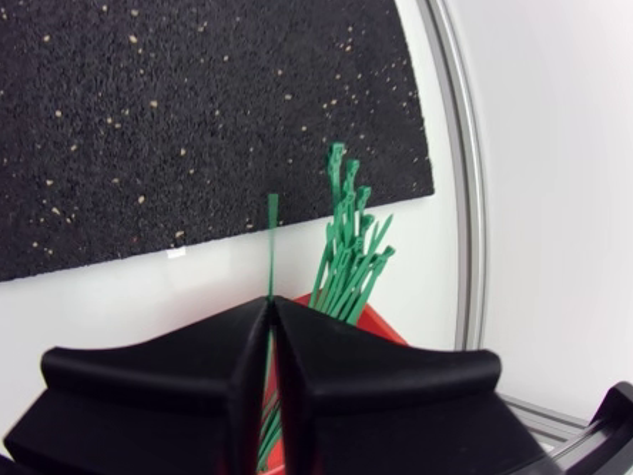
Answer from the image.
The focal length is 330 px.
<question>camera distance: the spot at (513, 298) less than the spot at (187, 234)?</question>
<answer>no</answer>
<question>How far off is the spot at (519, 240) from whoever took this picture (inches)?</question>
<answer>16.7 inches</answer>
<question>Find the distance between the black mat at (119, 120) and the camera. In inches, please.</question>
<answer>7.4 inches</answer>
